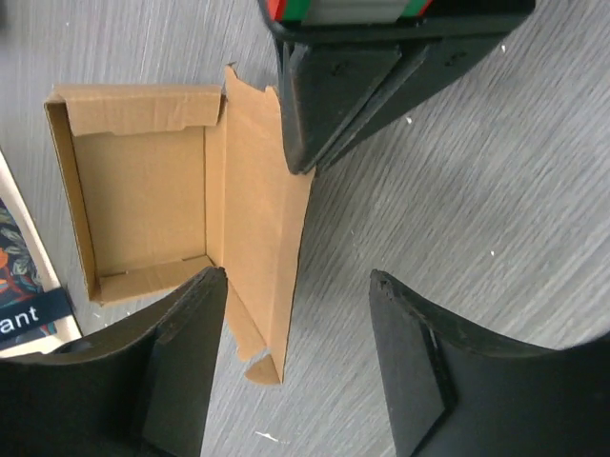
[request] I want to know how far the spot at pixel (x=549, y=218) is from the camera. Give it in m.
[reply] It's about 0.165 m away.
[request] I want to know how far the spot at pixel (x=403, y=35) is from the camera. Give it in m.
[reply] It's about 0.075 m away.
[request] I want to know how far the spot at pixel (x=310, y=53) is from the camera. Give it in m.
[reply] It's about 0.076 m away.
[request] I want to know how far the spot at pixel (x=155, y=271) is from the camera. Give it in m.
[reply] It's about 0.263 m away.
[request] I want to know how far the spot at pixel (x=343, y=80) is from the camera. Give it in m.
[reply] It's about 0.086 m away.
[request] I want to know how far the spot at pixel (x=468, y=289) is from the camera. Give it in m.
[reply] It's about 0.192 m away.
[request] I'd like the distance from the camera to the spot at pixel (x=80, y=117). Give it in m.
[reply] Its depth is about 0.180 m.
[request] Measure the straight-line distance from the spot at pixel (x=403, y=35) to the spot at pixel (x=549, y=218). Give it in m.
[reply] About 0.131 m, straight-line.
